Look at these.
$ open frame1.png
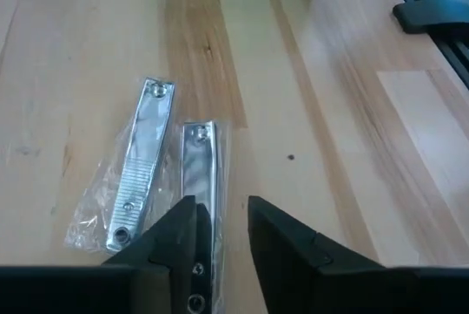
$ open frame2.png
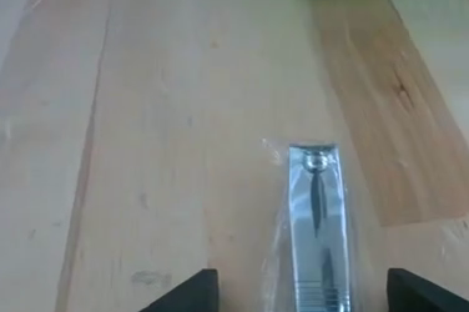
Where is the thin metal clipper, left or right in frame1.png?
left
